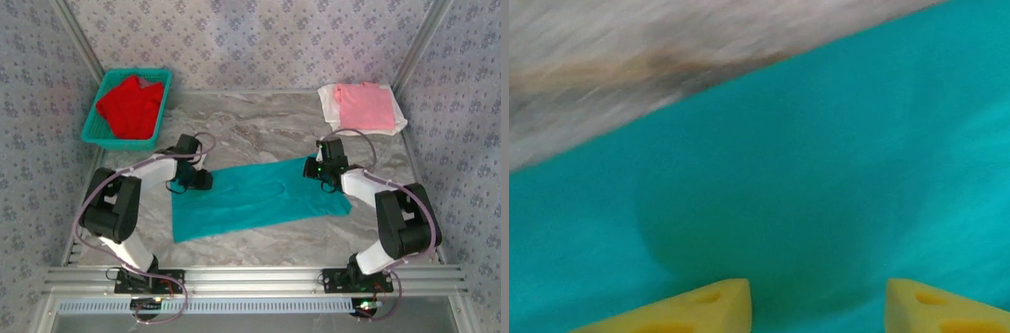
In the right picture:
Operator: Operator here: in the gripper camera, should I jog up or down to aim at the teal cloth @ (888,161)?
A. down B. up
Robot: B
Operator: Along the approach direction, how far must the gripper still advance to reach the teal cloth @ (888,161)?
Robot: 1.6 cm
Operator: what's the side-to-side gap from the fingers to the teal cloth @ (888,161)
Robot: 1.7 cm to the right
